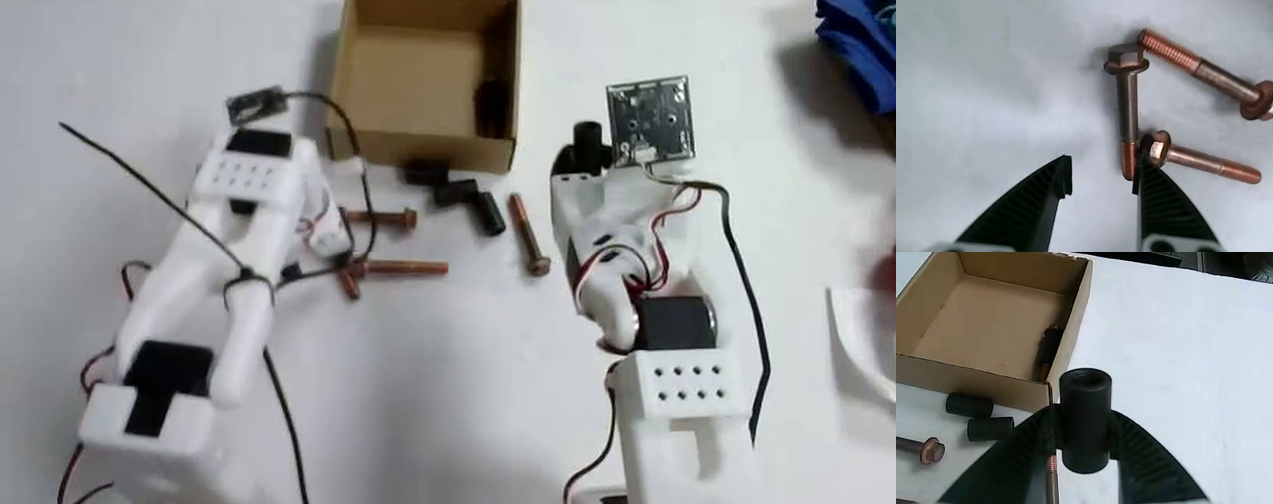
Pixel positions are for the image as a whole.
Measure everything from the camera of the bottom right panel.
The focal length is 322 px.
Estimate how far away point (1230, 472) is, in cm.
26.6
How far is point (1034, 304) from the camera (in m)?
0.352
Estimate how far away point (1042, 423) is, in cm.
11.9
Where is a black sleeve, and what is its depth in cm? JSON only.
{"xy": [1086, 417], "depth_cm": 11.9}
